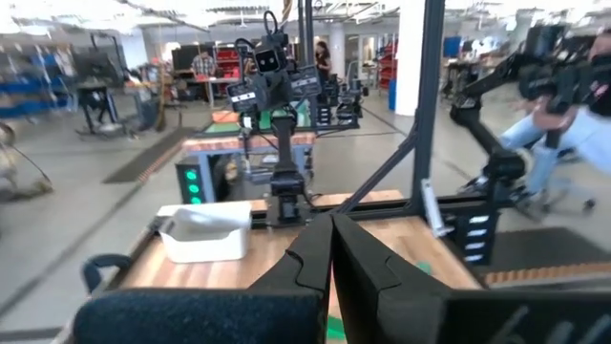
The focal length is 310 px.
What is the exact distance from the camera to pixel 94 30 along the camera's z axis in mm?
4669

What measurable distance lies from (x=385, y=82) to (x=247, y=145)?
4.163 meters

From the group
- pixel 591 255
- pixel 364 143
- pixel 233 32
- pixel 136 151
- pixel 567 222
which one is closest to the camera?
pixel 591 255

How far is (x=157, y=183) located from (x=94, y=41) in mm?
2979

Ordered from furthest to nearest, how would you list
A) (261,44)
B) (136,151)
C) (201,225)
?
(136,151), (201,225), (261,44)

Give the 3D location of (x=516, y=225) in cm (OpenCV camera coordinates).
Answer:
(161.6, 39.8, 237.4)

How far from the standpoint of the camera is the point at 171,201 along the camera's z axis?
118.53 inches

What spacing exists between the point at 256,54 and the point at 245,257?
44.6 cm

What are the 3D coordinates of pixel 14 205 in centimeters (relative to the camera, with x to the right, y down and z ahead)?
(-291.8, 31.2, 305.5)

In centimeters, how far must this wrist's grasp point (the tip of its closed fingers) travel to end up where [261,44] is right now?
58.4

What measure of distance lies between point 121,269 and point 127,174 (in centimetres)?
356.4

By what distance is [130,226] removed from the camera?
257.5cm

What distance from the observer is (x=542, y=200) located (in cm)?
273.1

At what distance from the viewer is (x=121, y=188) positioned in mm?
3348

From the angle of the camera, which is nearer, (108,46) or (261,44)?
(261,44)

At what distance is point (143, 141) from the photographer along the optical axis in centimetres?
499.6

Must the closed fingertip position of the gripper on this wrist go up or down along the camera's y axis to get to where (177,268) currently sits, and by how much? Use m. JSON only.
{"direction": "down", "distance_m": 0.192}

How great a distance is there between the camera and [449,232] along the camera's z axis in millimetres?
888

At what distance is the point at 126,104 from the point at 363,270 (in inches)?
249.91

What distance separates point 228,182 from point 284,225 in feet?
7.184

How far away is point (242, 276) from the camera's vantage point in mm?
662

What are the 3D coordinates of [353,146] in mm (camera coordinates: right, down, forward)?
(628, -378, 4204)

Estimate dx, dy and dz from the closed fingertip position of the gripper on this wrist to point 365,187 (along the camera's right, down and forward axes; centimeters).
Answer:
(14.7, 1.7, 73.4)

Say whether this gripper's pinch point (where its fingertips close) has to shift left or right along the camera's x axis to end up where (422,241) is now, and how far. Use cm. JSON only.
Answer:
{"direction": "right", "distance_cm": 27.0}

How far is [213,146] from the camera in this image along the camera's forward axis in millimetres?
1785

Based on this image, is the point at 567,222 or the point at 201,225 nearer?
the point at 201,225

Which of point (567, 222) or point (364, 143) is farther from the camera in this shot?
point (364, 143)
